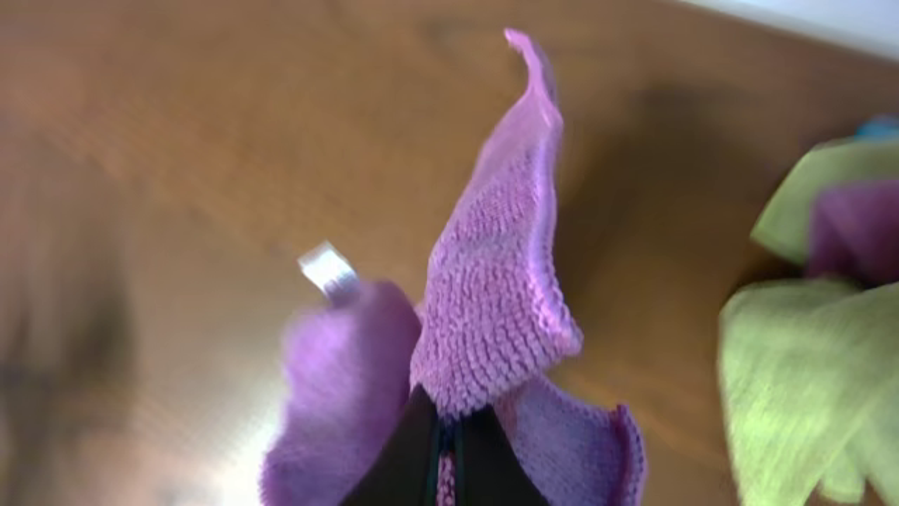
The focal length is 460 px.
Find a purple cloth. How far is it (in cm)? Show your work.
Location: (857, 208)
Edge pixels: (852, 184), (852, 277)
Size in the image = 277 − 184 = 93 px
Actual size ≈ 6.2 cm
Depth = focal length × actual size ÷ size in the image = 460 × 6.2 ÷ 93 = 30.7 cm
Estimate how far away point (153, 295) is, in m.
0.41
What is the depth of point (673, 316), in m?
0.34
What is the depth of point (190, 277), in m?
0.41
